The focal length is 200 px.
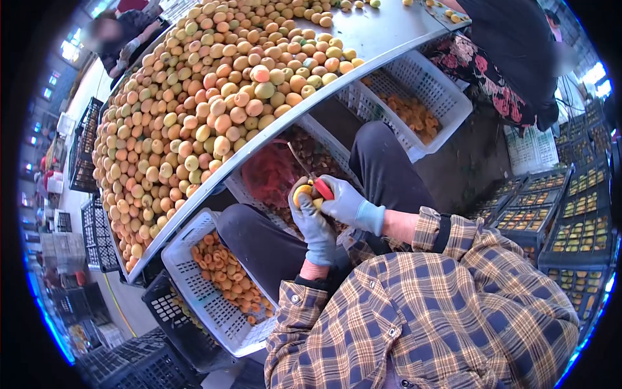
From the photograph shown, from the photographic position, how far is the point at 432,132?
80.1cm

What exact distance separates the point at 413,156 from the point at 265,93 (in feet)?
1.950

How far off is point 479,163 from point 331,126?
826 mm

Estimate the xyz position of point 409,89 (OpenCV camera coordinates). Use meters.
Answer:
(0.436, -0.491, 0.841)

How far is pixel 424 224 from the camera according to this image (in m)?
0.293

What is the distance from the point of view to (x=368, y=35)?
502 mm

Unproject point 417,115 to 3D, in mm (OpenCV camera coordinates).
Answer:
(431, -330, 795)

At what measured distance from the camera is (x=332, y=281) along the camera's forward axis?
374 millimetres

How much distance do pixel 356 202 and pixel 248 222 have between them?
0.219 m

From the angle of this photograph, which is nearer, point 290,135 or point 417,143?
point 417,143

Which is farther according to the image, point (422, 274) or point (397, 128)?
point (397, 128)

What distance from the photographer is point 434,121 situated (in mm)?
821

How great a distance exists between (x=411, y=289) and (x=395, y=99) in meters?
0.884

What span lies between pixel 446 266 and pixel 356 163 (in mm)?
312

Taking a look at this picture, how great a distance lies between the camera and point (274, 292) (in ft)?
1.283

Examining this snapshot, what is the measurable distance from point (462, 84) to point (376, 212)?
90.2 cm

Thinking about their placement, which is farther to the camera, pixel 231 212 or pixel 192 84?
pixel 192 84

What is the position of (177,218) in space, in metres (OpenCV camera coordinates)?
(-0.376, 0.078, 0.412)

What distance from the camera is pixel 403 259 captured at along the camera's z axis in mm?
277

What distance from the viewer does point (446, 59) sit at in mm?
549

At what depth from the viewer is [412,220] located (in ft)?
1.006

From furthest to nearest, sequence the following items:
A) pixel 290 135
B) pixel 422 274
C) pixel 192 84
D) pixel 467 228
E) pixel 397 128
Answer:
pixel 290 135 → pixel 397 128 → pixel 192 84 → pixel 467 228 → pixel 422 274

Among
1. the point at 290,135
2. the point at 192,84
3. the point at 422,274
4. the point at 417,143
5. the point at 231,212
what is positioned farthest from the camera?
the point at 290,135
